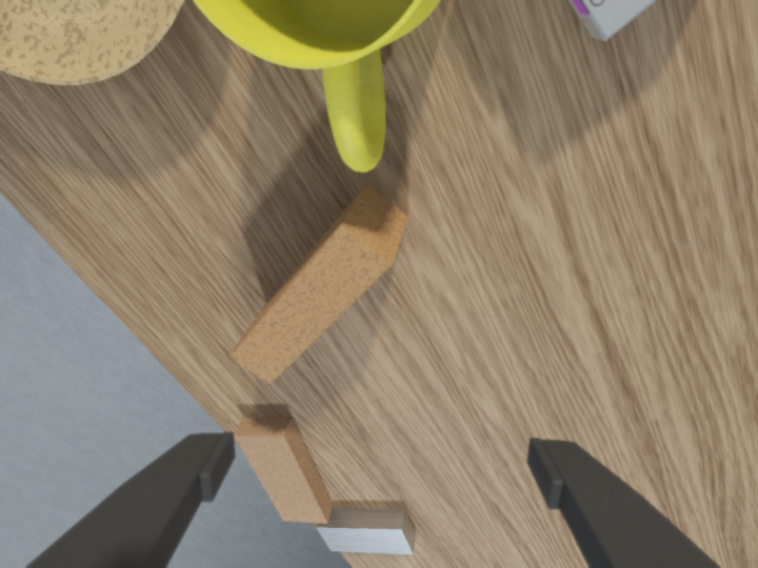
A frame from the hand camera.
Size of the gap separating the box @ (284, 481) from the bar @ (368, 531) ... 0.5 cm
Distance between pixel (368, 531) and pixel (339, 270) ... 25.1 cm
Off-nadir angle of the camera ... 35°
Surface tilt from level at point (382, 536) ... 0°
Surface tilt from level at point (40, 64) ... 46°
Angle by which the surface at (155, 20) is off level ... 41°
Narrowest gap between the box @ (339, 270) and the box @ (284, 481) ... 8.1 cm
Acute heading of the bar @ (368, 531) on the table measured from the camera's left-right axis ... 18°
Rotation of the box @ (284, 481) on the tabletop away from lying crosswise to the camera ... 77°
